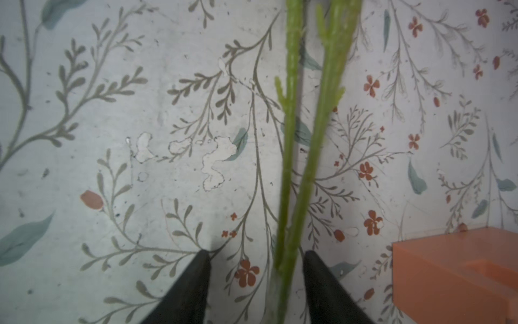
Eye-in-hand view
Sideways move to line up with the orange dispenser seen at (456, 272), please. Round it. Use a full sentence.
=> Lining my fingers up with the orange dispenser seen at (456, 272) takes a sideways move of 11 centimetres right.
